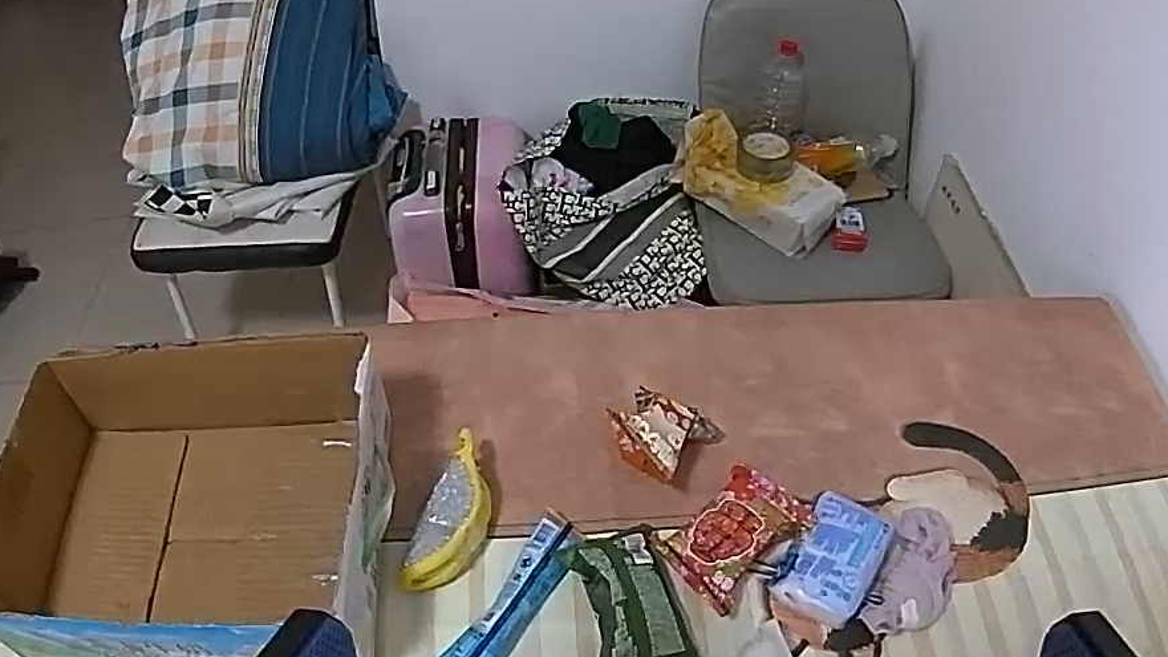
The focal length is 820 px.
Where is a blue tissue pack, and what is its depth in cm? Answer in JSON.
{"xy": [836, 558], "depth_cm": 64.4}
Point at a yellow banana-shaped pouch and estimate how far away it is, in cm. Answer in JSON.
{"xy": [447, 514], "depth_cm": 63.8}
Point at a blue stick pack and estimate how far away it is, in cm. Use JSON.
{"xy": [498, 629], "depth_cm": 59.7}
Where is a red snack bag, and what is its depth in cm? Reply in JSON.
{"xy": [735, 528], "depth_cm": 65.9}
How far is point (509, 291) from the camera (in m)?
1.409
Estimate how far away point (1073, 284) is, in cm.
104.6
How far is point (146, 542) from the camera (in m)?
0.605
